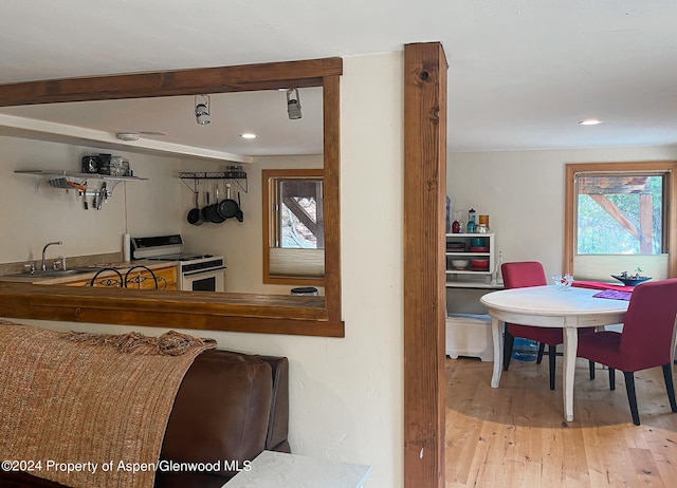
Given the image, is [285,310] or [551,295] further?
[551,295]

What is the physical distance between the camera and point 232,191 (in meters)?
6.57

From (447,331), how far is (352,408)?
10.9 ft

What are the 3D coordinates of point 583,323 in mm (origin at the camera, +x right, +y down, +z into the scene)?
(1660, 541, 3854)

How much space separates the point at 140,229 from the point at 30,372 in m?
3.93

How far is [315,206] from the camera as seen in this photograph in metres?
6.47

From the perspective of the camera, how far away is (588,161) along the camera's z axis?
5504 mm

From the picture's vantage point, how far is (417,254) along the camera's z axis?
2.07 metres

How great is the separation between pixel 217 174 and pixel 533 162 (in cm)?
342

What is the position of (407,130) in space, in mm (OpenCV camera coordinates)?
(251, -412, 2059)

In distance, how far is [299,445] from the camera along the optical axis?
233 centimetres

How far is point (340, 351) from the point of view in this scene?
225cm

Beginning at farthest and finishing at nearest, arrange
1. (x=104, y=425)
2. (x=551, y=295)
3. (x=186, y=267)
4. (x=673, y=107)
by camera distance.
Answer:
(x=186, y=267) → (x=551, y=295) → (x=673, y=107) → (x=104, y=425)

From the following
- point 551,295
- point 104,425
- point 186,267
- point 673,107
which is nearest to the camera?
point 104,425

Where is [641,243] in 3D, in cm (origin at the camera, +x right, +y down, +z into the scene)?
(292, -1, 548)

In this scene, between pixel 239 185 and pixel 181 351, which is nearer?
pixel 181 351

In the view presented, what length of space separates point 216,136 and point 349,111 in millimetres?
2700

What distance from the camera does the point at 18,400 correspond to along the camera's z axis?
2195mm

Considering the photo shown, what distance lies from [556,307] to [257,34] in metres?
2.92

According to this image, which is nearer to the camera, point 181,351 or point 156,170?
point 181,351

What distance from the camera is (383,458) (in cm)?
220

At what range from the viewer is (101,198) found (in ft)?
17.5

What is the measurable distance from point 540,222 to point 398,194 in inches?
156
